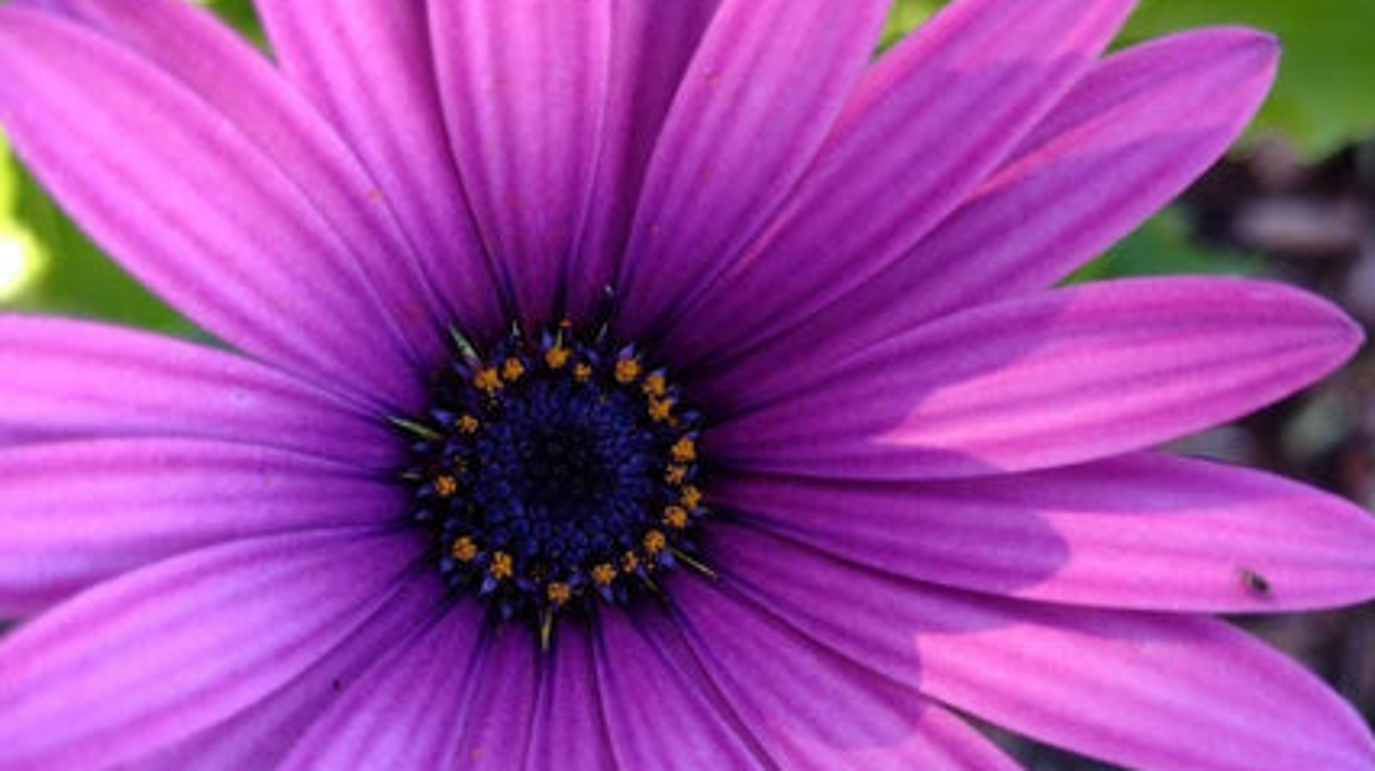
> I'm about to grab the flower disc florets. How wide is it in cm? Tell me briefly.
Maybe 1.4 cm.
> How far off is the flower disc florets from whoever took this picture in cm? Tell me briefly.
About 15.4 cm from the camera.
